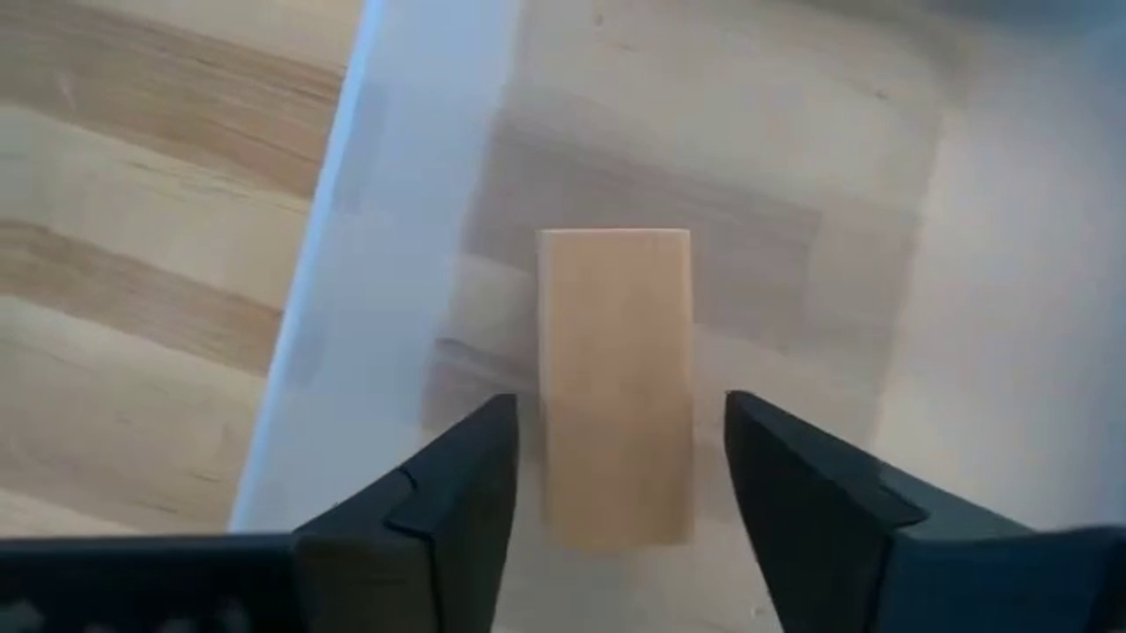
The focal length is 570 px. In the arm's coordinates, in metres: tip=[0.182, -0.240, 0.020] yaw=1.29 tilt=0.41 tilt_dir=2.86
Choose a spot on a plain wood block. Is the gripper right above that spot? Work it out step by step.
Plain wood block: at (616, 273)
Going straight down, the gripper lands at: (629, 414)
Gap right in the image: about -0.002 m
Gap up in the image: about 0.026 m
Image right, in the arm's axes = (cos(yaw), sin(yaw)) = (cos(1.29), sin(1.29)) = (0.277, 0.961)
Image up, in the arm's axes = (-sin(yaw), cos(yaw)) = (-0.961, 0.277)
Move = gap right * image right + gap up * image up = -0.002 * (0.277, 0.961) + 0.026 * (-0.961, 0.277) = (-0.026, 0.005) m
Target = tip + move = (0.182, -0.240) + (-0.026, 0.005) = (0.156, -0.235) m
Length of the move = sqrt((-0.026)^2 + 0.005^2) = 0.026 m
Lined up (within 0.02 m)? 0.026 >= 0.02, so no
